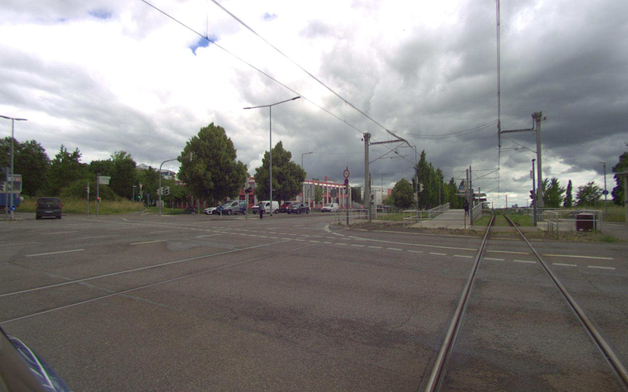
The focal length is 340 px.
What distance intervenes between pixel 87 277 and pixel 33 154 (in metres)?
65.1

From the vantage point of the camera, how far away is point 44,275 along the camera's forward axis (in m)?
8.67

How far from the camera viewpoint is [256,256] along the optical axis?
11.6 metres

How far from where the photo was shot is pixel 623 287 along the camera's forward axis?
22.1ft

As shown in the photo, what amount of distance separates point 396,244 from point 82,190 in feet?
170

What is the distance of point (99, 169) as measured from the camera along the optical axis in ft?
248

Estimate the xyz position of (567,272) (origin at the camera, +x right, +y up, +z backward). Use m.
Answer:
(6.00, -1.78, -8.11)

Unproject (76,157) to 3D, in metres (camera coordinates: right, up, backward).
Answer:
(-39.63, 6.23, -55.13)

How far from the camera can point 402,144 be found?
29.6m

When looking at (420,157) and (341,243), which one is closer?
(341,243)

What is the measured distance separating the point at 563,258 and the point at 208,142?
43.7m

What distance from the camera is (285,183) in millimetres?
58580

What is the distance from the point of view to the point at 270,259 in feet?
36.3

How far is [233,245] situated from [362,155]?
1998 centimetres

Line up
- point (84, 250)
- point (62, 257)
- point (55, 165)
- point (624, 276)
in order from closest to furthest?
point (624, 276), point (62, 257), point (84, 250), point (55, 165)

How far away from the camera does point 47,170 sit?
56.9 metres

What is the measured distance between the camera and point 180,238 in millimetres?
18773

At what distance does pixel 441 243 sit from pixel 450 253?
10.7ft

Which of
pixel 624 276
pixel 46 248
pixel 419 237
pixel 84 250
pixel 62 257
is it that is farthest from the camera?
pixel 419 237

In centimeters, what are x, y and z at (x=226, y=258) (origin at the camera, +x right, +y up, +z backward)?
(-297, -205, -1130)

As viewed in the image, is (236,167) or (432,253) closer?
(432,253)

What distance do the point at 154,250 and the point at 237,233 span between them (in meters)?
8.33

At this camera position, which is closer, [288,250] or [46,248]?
[288,250]
